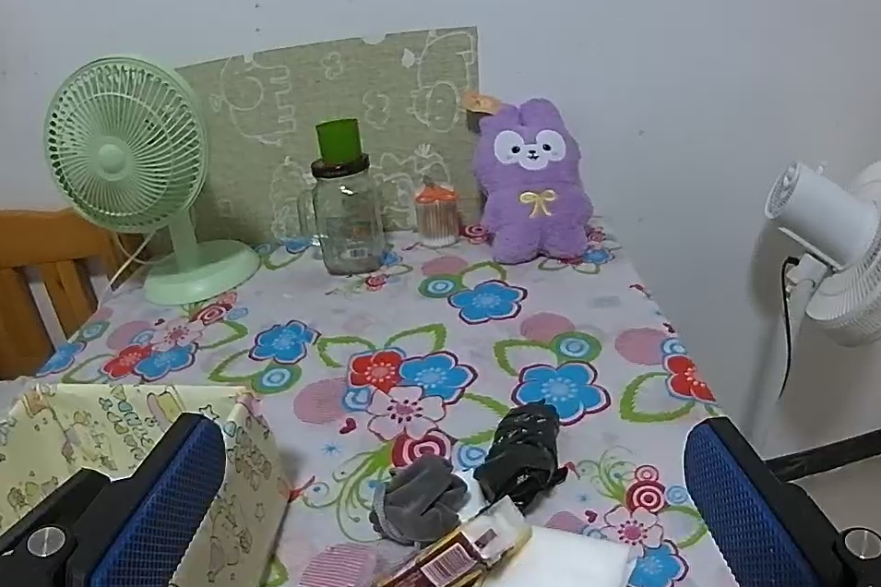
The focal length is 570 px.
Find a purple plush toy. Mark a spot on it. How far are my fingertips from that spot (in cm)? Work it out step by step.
Where the fingertips would meet: at (457, 417), depth ≈ 12.9 cm
Purple plush toy: at (527, 159), depth ≈ 68.8 cm
Forward = object depth - fingertip depth = 68.8 - 12.9 = 55.9 cm
Right of the fingertips ≈ 9.0 cm
Down from the fingertips ≈ -16.2 cm
Total distance = sqrt(forward^2 + right^2 + down^2) = sqrt(55.9^2 + 9.0^2 + (-16.2)^2) = 58.9 cm
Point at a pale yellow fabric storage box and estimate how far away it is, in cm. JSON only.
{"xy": [54, 429], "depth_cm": 34.3}
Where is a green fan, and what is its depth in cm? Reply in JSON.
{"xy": [126, 129], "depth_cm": 53.8}
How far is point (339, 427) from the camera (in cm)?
44.1
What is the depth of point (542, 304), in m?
0.595
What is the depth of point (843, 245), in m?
0.641
